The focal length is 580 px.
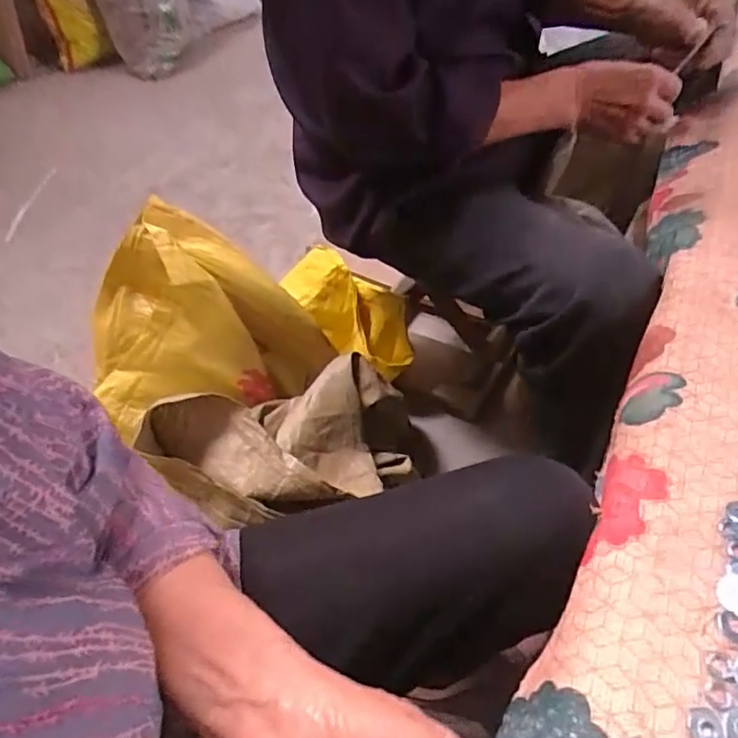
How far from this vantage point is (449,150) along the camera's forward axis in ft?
2.234

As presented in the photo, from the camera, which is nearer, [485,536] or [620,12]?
[485,536]

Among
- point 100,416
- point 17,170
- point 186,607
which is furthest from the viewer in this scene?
point 17,170

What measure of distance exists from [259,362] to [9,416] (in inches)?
23.89

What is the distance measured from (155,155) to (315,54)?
133.5 centimetres

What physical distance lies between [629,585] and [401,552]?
15.1cm

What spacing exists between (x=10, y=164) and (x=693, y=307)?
79.05 inches

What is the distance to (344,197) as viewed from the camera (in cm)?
77.9

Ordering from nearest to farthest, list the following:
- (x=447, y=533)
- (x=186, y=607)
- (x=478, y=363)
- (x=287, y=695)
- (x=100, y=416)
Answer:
1. (x=287, y=695)
2. (x=186, y=607)
3. (x=100, y=416)
4. (x=447, y=533)
5. (x=478, y=363)

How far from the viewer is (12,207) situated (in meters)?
1.744

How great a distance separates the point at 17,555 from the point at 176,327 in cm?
55.3

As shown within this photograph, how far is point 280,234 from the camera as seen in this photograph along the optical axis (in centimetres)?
147.8

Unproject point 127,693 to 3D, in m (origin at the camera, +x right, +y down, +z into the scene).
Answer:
(-0.108, 0.146, 0.261)

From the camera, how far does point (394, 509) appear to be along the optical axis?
0.437 meters

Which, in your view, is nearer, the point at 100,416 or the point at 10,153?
the point at 100,416

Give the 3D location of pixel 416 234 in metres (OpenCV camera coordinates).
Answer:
(0.059, -0.168, 0.737)

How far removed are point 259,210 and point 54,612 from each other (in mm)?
1426

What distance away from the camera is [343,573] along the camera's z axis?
41.4 cm

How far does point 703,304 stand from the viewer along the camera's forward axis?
48.8cm

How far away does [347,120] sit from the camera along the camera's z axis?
2.326 feet

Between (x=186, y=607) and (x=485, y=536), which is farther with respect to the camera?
(x=485, y=536)

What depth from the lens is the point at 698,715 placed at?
29.6 centimetres

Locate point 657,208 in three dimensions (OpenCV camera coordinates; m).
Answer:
(0.317, -0.177, 0.644)
